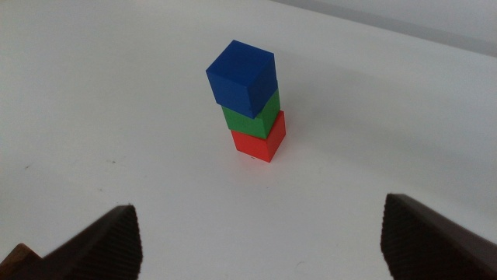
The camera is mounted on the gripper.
What lateral and vertical jog brings the TCP onto the line toward the blue cube at (241, 71)? (Unit: inches) Answer in a sentence.
Answer:
That's 0.5 inches left and 0.7 inches up.
Tell me how much farther the gripper must advance to line up with the red cube at (259, 148). (Unit: inches) Tell me briefly.
Answer:
About 11.7 inches.
please estimate depth for the blue cube at (241, 71)
(Unit: inches) Tell me briefly.
Answer:
Somewhere near 13.7 inches.
